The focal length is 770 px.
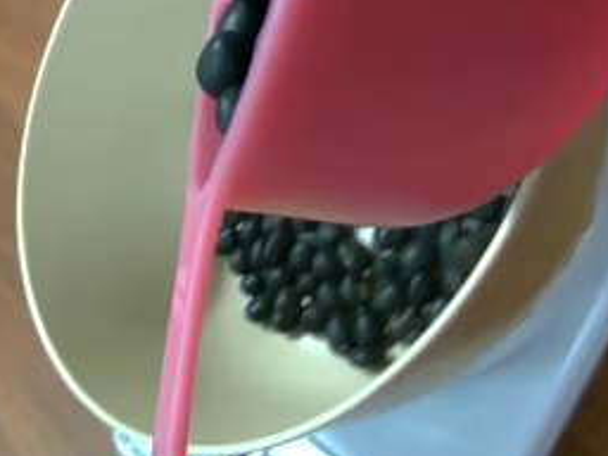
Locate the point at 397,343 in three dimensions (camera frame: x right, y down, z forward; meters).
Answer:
(0.023, 0.030, 0.208)

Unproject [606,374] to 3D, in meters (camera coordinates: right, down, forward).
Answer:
(0.077, 0.038, 0.218)

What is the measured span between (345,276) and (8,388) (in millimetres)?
258

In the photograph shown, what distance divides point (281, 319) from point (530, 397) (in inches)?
2.73

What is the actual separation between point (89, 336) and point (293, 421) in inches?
2.79

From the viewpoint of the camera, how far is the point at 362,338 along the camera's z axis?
0.212m

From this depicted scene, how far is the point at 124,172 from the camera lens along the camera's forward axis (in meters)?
0.250

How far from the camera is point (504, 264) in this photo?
136 millimetres

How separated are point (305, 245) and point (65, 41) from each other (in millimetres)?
99

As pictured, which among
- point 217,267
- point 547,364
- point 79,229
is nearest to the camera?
point 547,364

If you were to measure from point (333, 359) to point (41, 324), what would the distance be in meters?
0.082

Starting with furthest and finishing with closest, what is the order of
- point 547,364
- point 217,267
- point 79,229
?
point 217,267 > point 79,229 > point 547,364

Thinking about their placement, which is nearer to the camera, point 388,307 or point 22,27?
point 388,307

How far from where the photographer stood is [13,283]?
1.368ft

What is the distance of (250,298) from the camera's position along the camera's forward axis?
0.243 meters

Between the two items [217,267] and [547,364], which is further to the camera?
[217,267]

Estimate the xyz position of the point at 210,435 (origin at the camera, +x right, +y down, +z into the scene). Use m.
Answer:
(-0.021, 0.046, 0.169)

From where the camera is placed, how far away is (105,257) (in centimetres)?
23.6

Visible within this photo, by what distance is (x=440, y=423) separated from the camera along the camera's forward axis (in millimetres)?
217

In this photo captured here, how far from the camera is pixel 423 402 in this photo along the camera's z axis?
221 millimetres

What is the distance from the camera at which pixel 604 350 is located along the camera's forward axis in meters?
0.209

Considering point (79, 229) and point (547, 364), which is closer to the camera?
point (547, 364)

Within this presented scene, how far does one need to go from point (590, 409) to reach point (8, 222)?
1.094ft
